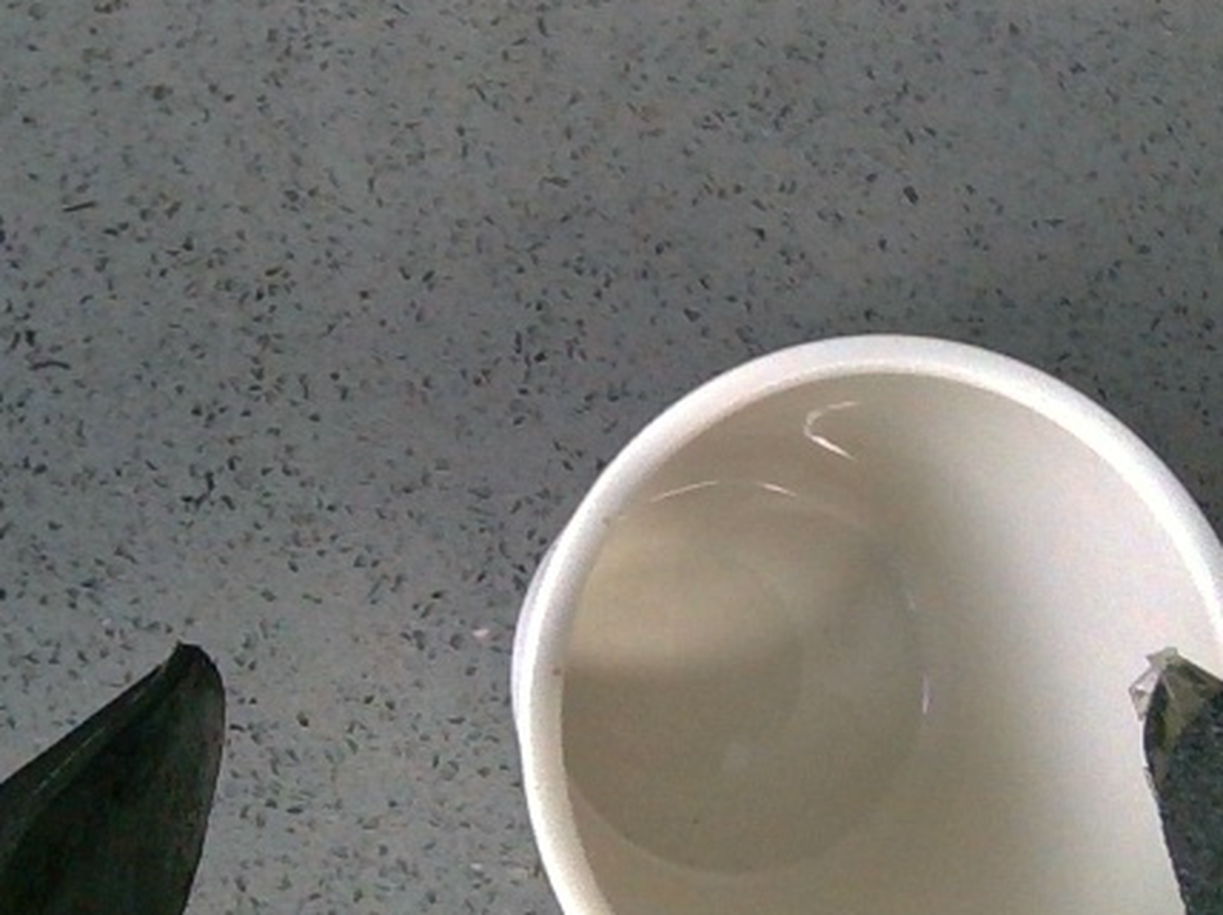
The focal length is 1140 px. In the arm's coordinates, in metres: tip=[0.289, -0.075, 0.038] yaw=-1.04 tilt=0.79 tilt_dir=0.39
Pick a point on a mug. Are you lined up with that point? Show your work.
Mug: at (842, 628)
Going straight down, the gripper lands at: (518, 719)
Gap right in the picture ≈ 0.061 m
Gap up in the picture ≈ 0.019 m
Picture right, in the arm's axes = (cos(yaw), sin(yaw)) = (cos(-1.04), sin(-1.04)) = (0.506, -0.862)
Picture up, in the arm's axes = (-sin(yaw), cos(yaw)) = (0.862, 0.506)
Move = gap right × picture right + gap up × picture up = 0.061 × (0.506, -0.862) + 0.019 × (0.862, 0.506) = (0.047, -0.043) m
New position = tip + move = (0.289, -0.075) + (0.047, -0.043) = (0.336, -0.118) m
Length of the move = √(0.047² + (-0.043)²) = 0.064 m
Lined up (within 0.02 m)? 0.064 ≥ 0.02, so no
